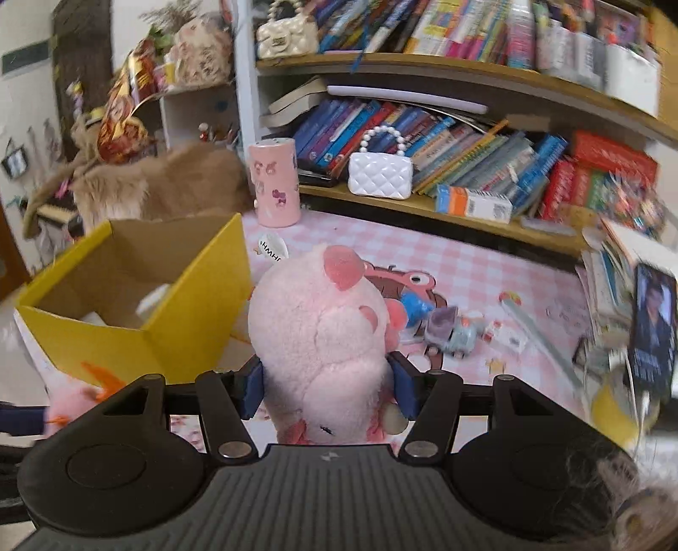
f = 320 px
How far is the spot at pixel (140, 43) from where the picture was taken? 0.701 meters.
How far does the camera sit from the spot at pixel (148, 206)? 0.544 meters.
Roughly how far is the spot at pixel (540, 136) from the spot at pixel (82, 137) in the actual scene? 1.695 meters.
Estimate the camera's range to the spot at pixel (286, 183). 0.560 meters.
